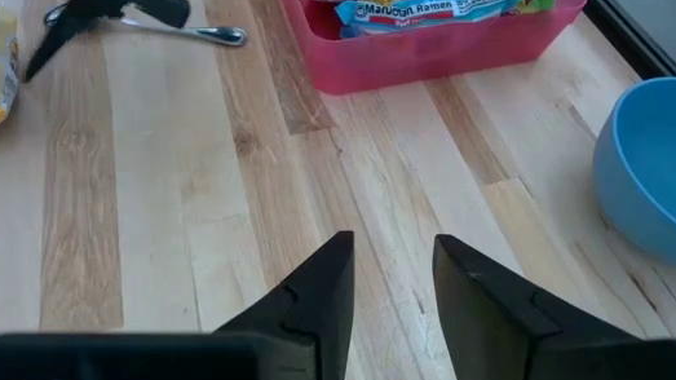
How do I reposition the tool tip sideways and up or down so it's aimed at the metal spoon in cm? 13 cm to the left, 4 cm up
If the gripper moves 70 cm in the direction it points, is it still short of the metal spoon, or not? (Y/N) N
